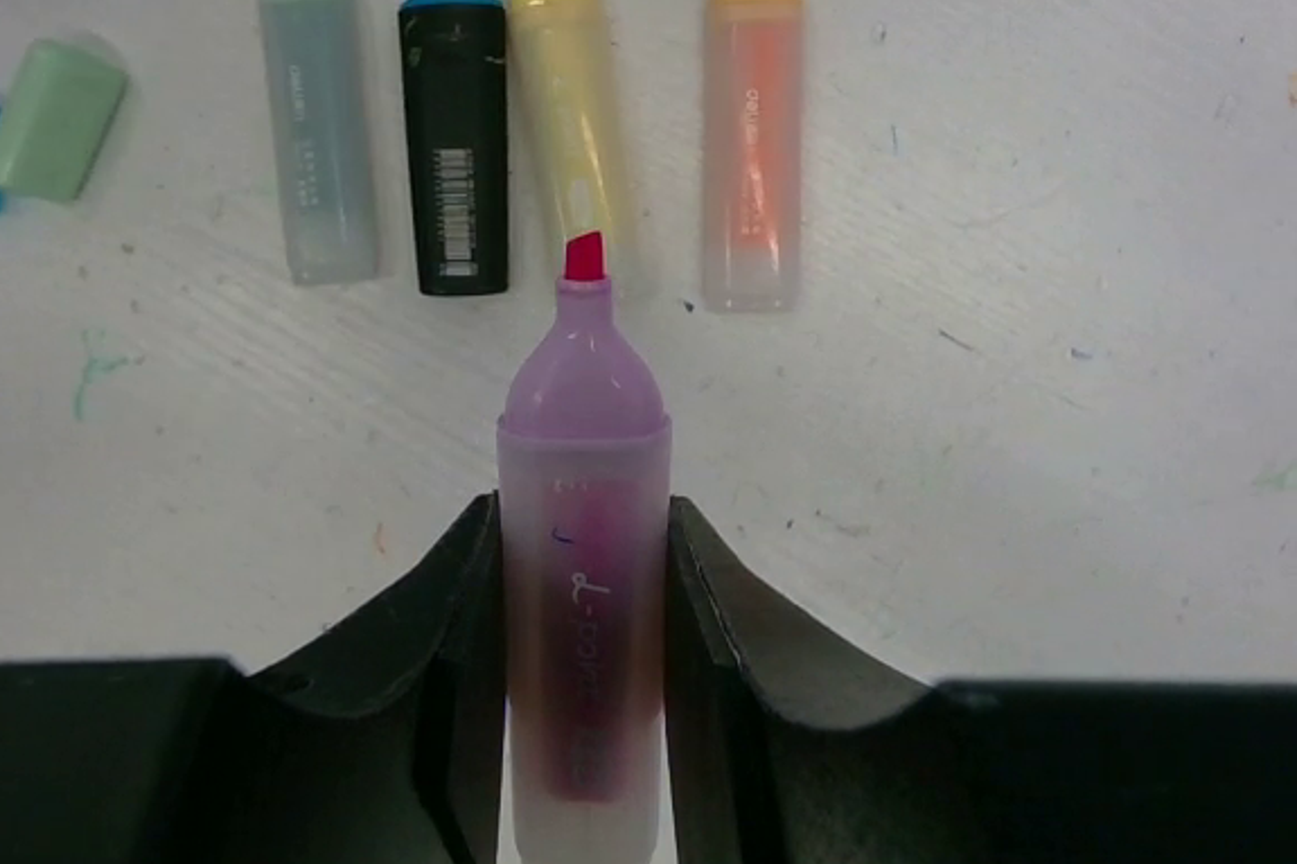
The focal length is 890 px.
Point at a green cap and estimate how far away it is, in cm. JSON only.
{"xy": [53, 116], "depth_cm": 22.9}
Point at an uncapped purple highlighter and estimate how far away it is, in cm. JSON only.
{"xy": [580, 402], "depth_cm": 11.3}
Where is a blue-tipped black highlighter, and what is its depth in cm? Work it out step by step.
Pixel: (452, 127)
Endpoints: (404, 99), (505, 97)
Size in the image = √((505 - 404)² + (99 - 97)²) = 101 px
True size ≈ 2.6 cm
Distance = focal length · true size / size in the image = 890 · 2.6 / 101 = 22.9 cm
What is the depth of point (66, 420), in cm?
25.7
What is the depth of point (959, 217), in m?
0.232
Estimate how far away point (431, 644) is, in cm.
8.3
